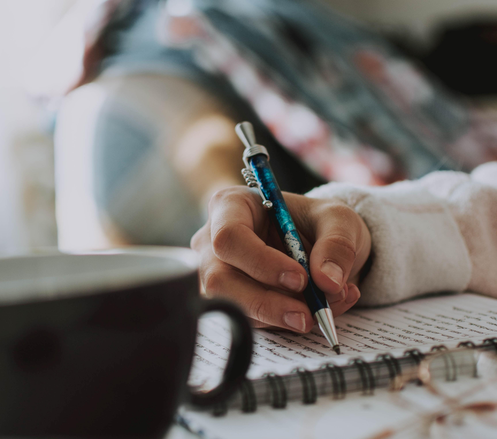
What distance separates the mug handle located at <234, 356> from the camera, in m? approx. 0.278 m
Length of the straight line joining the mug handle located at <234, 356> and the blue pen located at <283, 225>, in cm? approx. 10.9 cm
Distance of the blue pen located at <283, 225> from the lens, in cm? approx. 37.1 cm
